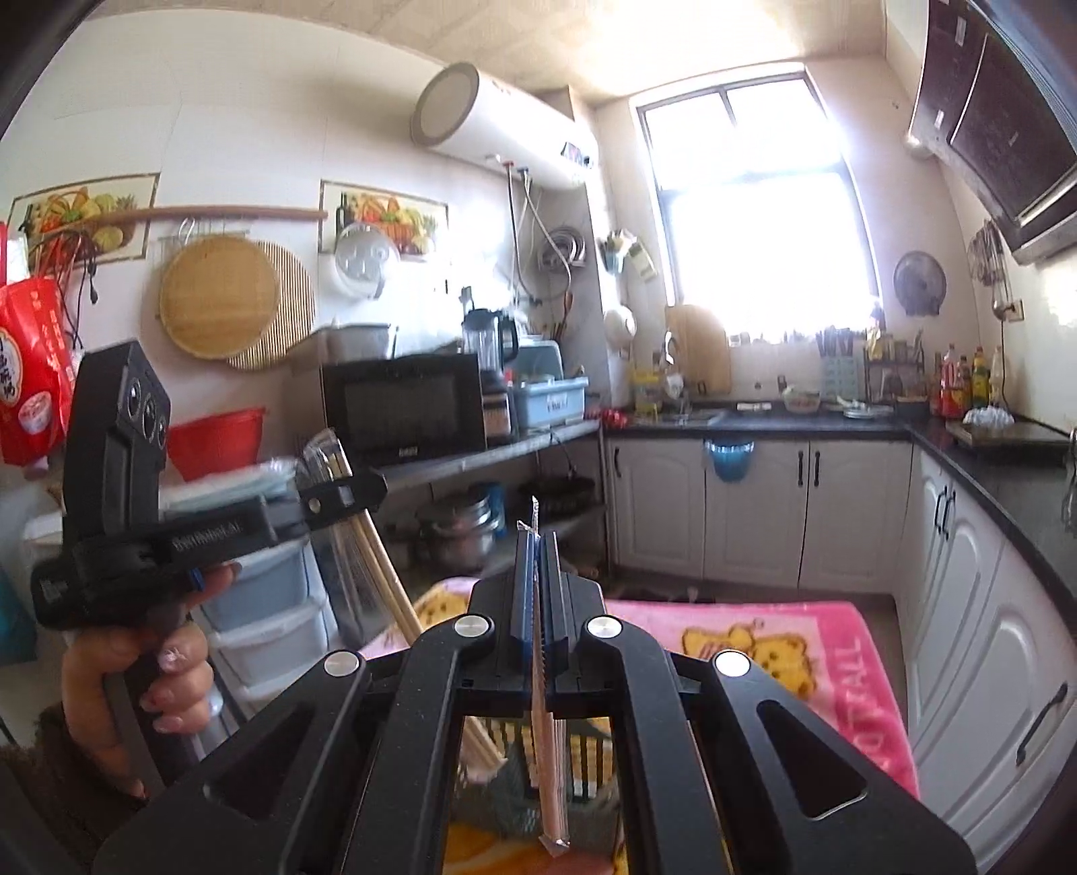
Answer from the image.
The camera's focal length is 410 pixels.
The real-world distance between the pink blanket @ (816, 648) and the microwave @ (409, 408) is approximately 95.3 cm.
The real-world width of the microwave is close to 24.4 cm.
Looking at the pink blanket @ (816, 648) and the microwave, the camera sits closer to the pink blanket.
